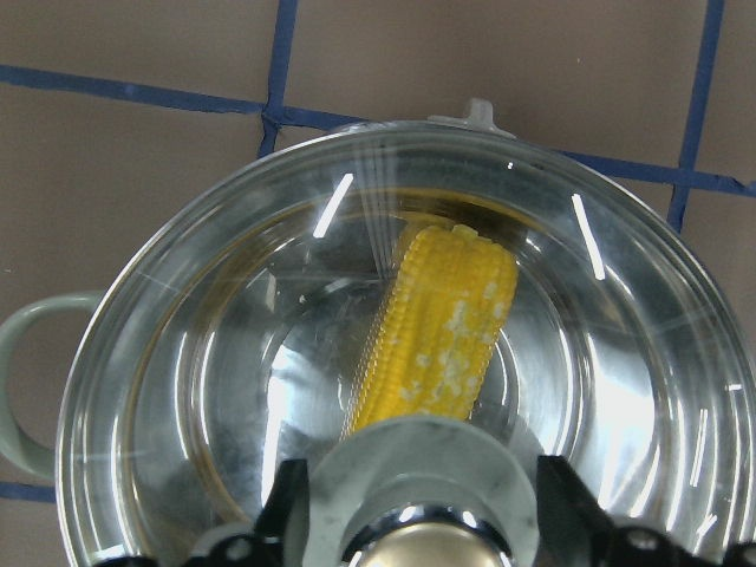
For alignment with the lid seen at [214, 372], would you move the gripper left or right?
Should be left.
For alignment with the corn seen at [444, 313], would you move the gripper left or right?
Should be right.
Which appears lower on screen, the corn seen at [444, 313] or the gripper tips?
The gripper tips are lower in the image.
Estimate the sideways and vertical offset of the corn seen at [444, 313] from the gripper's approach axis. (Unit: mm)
Shift 15 millimetres to the right and 37 millimetres up.
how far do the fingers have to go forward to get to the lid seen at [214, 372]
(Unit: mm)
Roughly 101 millimetres.
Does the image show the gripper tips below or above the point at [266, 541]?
In the image, the gripper tips are above the point at [266, 541].
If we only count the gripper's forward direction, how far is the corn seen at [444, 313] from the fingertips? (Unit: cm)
The corn seen at [444, 313] is 7.2 centimetres ahead.
